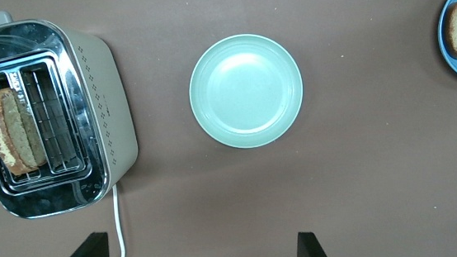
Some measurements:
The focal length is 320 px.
**Question:** Where does the pale mint plate at [246, 91] sit laterally compared with the fingertips?
**Answer:** right 49 millimeters

**Question:** How far is the pale mint plate at [246, 91] displaced vertically from the end effector's aim, in the end effector frame?
**Answer:** up 73 millimeters

